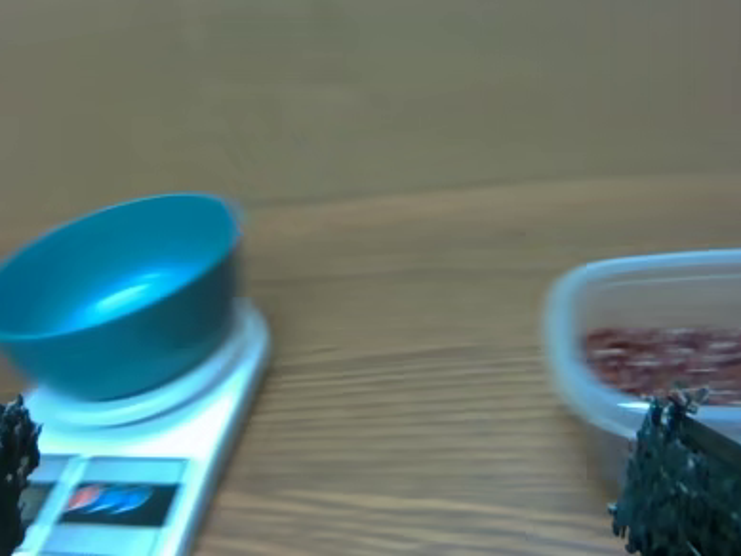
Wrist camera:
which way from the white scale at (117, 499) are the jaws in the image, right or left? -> right
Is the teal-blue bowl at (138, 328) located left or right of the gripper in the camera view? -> left
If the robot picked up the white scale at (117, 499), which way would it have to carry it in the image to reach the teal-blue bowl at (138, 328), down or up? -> up
